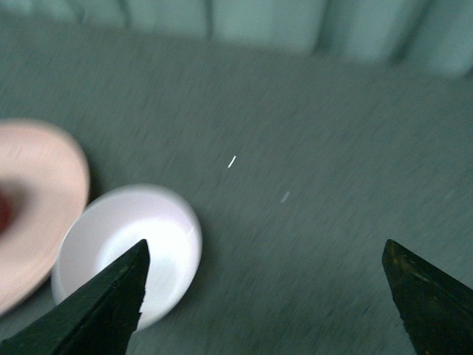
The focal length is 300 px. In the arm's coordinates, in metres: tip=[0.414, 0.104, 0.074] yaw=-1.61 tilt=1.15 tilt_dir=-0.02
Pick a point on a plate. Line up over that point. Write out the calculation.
Plate: pixel (131, 214)
Going straight down, the gripper lands at: (252, 334)
Offset right in the image ≈ -0.115 m
Offset up in the image ≈ 0.099 m
Image right, in the arm's axes = (cos(yaw), sin(yaw)) = (cos(-1.61), sin(-1.61)) = (-0.039, -0.999)
Image up, in the arm's axes = (-sin(yaw), cos(yaw)) = (0.999, -0.039)
Move = offset right × image right + offset up × image up = -0.115 × (-0.039, -0.999) + 0.099 × (0.999, -0.039) = (0.103, 0.111) m
Goal = tip + move = (0.414, 0.104) + (0.103, 0.111) = (0.517, 0.215) m
Length of the move = √(0.103² + 0.111²) = 0.151 m
Lined up before the move (within 0.02 m)? 0.151 ≥ 0.02, so no
